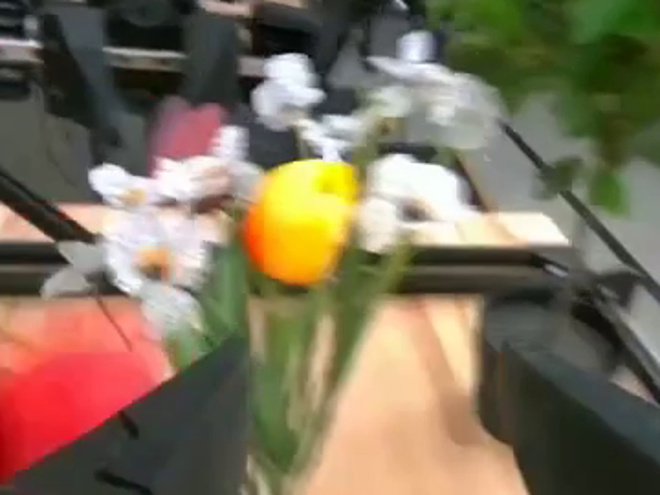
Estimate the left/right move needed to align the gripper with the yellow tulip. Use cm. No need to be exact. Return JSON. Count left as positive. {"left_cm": 2}
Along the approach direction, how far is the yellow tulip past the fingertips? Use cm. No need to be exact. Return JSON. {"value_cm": 7}
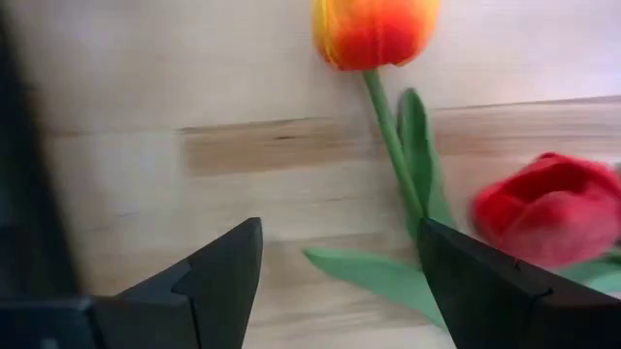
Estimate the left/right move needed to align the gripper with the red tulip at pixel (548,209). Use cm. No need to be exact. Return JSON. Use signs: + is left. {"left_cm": -5}
